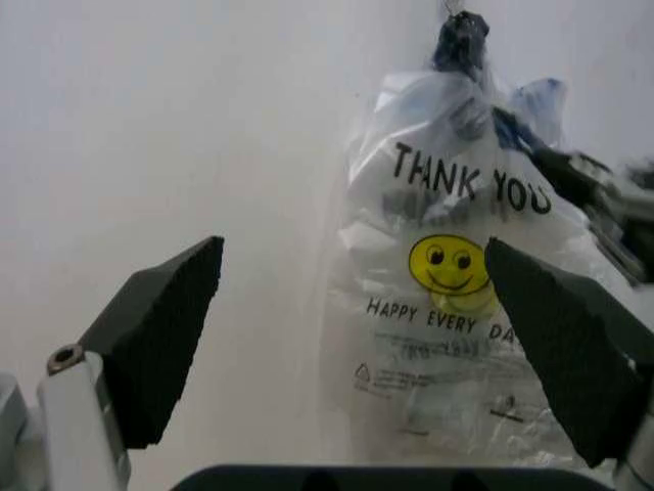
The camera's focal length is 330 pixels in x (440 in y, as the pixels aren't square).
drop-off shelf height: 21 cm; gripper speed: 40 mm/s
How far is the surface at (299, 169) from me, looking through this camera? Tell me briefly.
Around 41.2 centimeters.
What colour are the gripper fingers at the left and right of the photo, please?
Black or dark grey.
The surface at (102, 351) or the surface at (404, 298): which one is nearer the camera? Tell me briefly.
The surface at (102, 351), it seems.
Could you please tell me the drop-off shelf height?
21 cm.
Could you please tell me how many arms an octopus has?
An octopus has eight arms.
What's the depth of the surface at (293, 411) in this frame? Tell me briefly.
It's about 44.2 centimeters away.
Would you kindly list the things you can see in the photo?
I can see a printed plastic bag, two dark gripper fingers, another mechanical gripper and a pale surface.
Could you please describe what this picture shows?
A robot gripper's dark fingers frame a printed translucent plastic bag against a pale surface, with another dark mechanical gripper at the bag's upper right.
